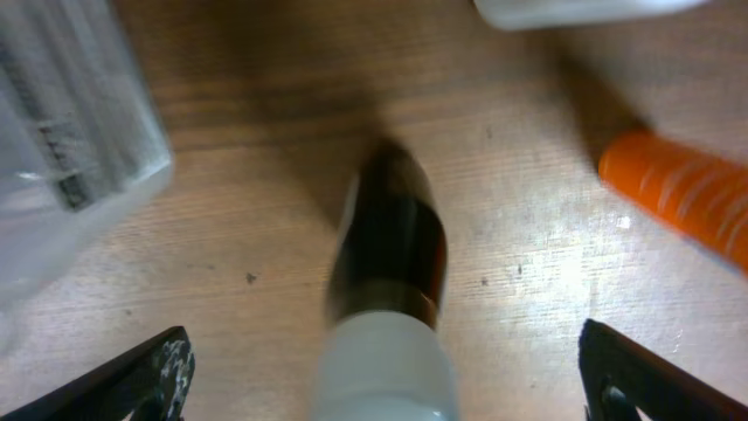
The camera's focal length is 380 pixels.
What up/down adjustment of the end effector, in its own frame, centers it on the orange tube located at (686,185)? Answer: up: 2.9 cm
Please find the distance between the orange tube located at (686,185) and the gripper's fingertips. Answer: 11.0 cm
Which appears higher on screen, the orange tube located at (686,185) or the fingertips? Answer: the orange tube located at (686,185)
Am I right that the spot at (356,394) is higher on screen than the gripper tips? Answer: no
